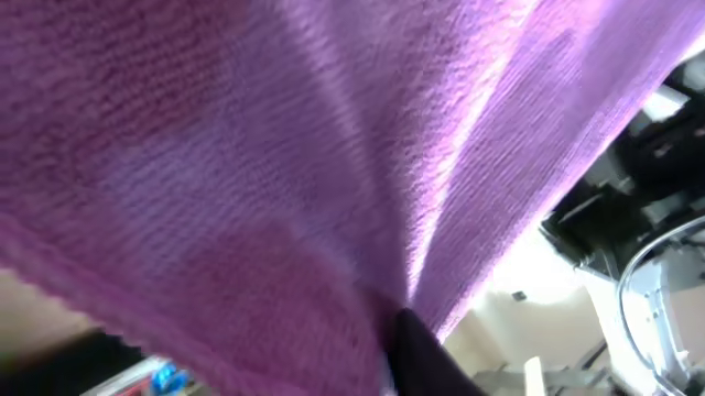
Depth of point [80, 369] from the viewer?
21.3 centimetres
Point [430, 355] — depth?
7.1 centimetres
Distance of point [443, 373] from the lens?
6.5 centimetres
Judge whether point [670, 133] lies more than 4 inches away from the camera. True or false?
true
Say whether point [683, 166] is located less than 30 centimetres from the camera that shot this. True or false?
true
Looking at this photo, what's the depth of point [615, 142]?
23.1 centimetres
